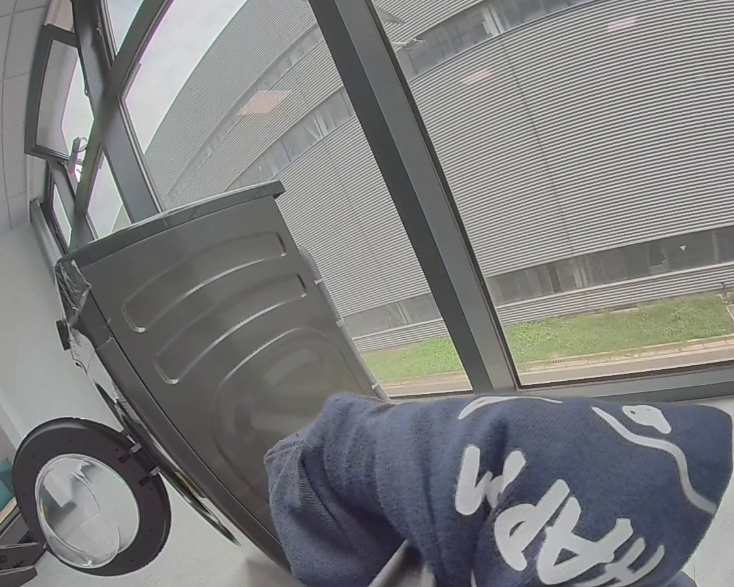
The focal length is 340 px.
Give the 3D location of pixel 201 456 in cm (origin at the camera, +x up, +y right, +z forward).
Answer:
(-22.0, -24.8, 44.6)

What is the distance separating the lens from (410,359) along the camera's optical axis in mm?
1176

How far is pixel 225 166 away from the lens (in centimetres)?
132.3

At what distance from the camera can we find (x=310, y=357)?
625 millimetres

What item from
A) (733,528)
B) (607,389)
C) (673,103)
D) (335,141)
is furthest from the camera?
(335,141)

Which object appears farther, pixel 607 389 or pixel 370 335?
pixel 370 335

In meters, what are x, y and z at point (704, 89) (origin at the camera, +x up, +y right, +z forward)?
(0.477, 0.653, 0.431)

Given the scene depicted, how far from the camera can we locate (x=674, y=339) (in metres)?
0.643

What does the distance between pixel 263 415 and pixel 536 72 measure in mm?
881

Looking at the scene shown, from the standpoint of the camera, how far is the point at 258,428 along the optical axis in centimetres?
51.8

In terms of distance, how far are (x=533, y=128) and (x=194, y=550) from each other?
1.753 metres

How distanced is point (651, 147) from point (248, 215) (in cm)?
82.6

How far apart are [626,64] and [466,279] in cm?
63.7

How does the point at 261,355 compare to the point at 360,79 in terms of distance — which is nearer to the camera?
the point at 261,355

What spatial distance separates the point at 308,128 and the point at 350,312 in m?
0.621

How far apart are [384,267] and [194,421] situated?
0.731 meters

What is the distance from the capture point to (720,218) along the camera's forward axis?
0.495m

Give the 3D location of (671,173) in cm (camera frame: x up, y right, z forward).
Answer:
(29.9, 64.1, 54.0)

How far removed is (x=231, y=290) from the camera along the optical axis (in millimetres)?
553

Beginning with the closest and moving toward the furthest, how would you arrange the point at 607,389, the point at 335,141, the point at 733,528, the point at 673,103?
the point at 733,528 → the point at 673,103 → the point at 607,389 → the point at 335,141

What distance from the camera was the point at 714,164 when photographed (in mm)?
470

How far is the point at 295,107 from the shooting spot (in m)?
1.021

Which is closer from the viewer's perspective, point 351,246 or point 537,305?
point 537,305
